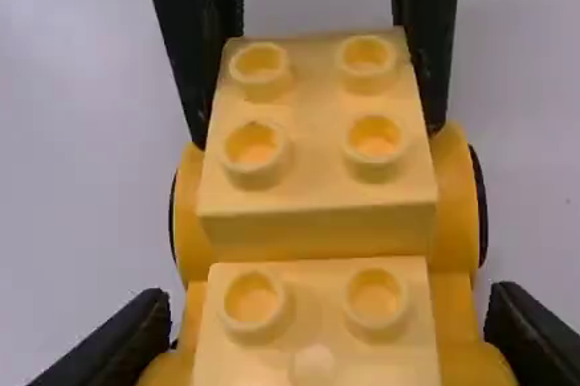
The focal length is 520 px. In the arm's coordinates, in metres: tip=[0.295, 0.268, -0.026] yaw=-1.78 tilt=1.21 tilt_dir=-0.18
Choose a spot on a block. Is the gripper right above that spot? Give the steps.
Block: at (317, 348)
Going straight down, the gripper lands at: (335, 316)
Gap right in the picture ≈ 0.000 m
Gap up in the picture ≈ -0.014 m
Picture right, in the arm's axes = (cos(yaw), sin(yaw)) = (cos(-1.78), sin(-1.78)) = (-0.208, -0.978)
Picture up, in the arm's axes = (-sin(yaw), cos(yaw)) = (0.978, -0.208)
Move = gap right × picture right + gap up × picture up = 0.000 × (-0.208, -0.978) + (-0.014) × (0.978, -0.208) = (-0.014, 0.003) m
New position = tip + move = (0.295, 0.268) + (-0.014, 0.003) = (0.281, 0.271) m
Distance to move = √((-0.014)² + 0.003²) = 0.014 m
Lined up (within 0.02 m)? 0.014 < 0.02, so yes
